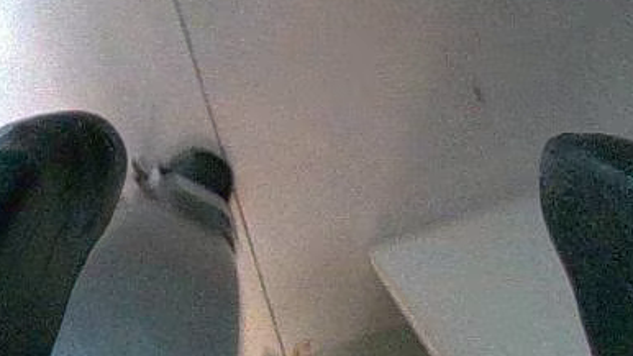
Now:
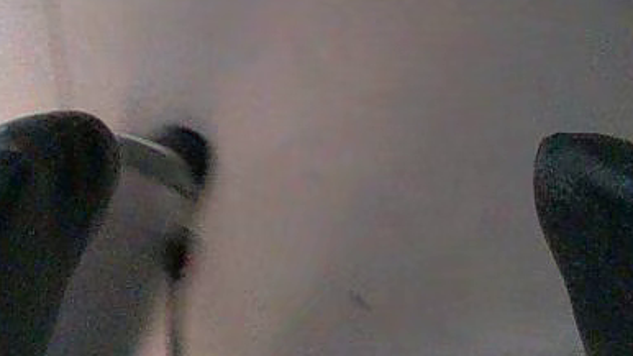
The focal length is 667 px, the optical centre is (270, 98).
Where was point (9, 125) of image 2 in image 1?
on the gripper
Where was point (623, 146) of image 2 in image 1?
on the gripper
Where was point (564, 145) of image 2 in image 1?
on the gripper
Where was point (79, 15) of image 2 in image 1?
out of view
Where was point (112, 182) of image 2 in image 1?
on the gripper
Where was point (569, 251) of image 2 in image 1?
on the gripper
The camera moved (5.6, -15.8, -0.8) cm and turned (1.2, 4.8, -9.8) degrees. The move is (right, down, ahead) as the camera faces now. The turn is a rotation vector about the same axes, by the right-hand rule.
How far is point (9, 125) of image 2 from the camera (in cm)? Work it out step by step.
Same point in image 1: it moves with the camera, so can't triangulate
Depth by eye ~ 8.6 cm
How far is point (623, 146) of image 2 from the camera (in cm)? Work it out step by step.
Same point in image 1: it moves with the camera, so can't triangulate
Depth by eye ~ 9.0 cm
